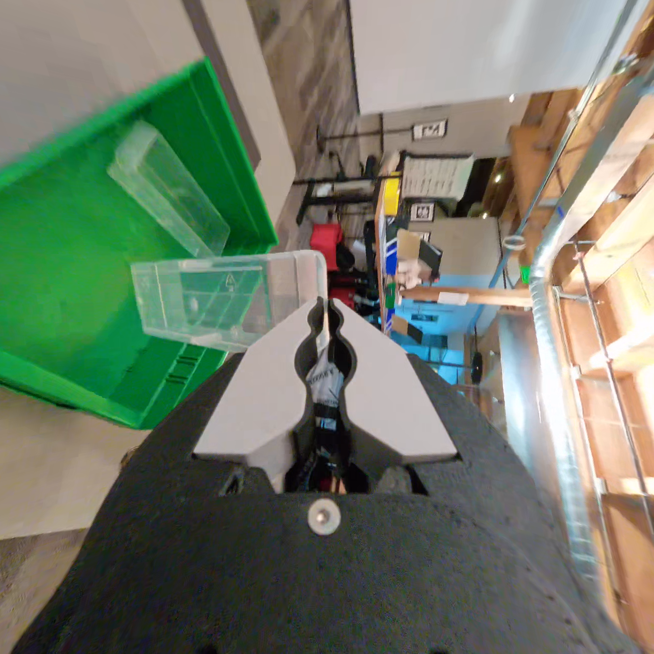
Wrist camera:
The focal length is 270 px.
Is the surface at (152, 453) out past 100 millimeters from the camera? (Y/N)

N.

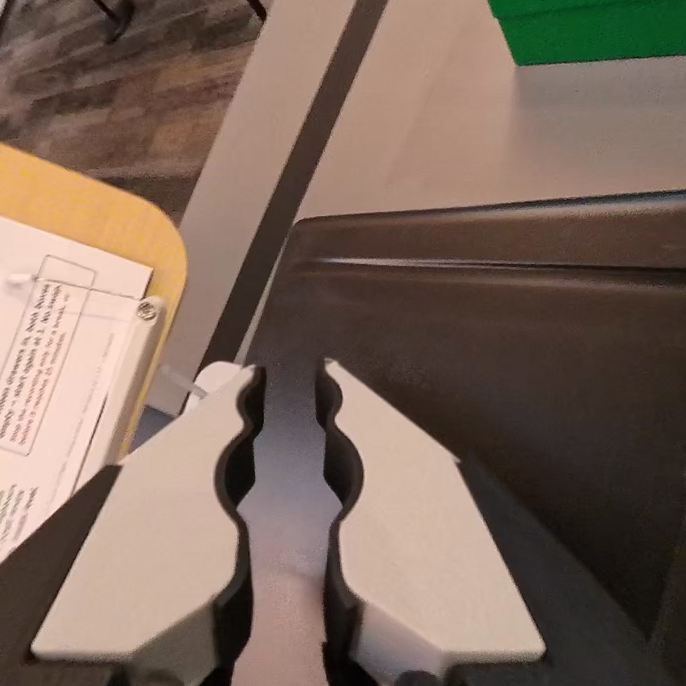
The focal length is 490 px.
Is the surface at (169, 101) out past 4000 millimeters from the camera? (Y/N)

N.

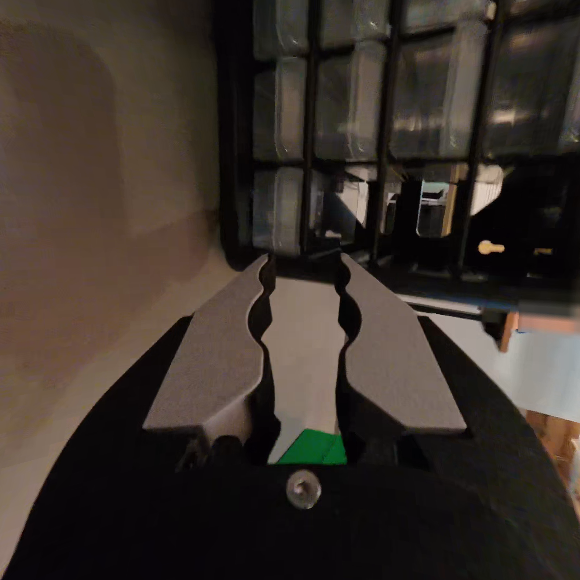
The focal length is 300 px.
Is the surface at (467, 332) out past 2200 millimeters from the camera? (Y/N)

Y.

